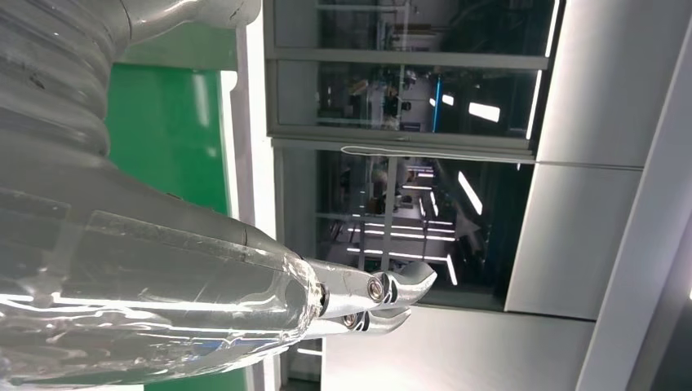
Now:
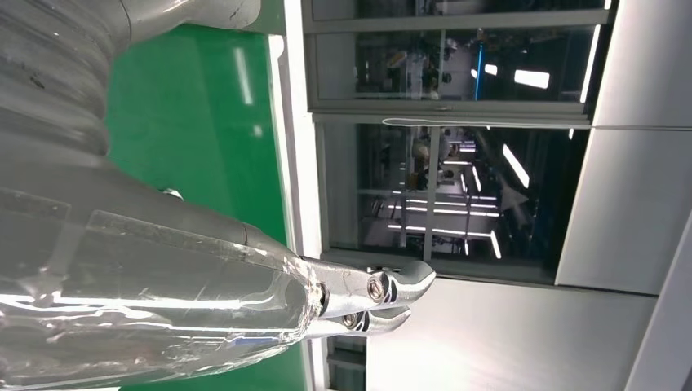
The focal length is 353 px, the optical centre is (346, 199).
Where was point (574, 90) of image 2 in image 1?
[520, 127]
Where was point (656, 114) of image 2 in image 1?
[590, 152]
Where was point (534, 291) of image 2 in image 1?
[486, 316]
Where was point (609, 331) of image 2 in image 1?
[554, 354]
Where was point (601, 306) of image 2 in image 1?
[546, 331]
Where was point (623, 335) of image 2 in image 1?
[565, 358]
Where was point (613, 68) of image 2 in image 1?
[554, 109]
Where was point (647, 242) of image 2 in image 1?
[585, 269]
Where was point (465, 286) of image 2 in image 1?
[420, 311]
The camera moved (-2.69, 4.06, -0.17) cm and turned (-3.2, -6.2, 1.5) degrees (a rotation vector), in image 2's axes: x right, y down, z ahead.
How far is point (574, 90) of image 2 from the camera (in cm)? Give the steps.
In image 1: (520, 127)
Lens distortion: small
Without the rotation = (520, 127) rotated by (3.2, 6.2, -1.5) degrees = (571, 95)
Disparity in y = 95 - 90 = 5 px, too small to triangulate
Depth ≈ 251.0 cm
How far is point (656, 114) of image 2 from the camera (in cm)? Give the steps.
In image 1: (590, 152)
Lens distortion: small
Without the rotation = (590, 152) rotated by (3.2, 6.2, -1.5) degrees = (652, 119)
Disparity in y = 119 - 114 = 5 px, too small to triangulate
Depth ≈ 230.0 cm
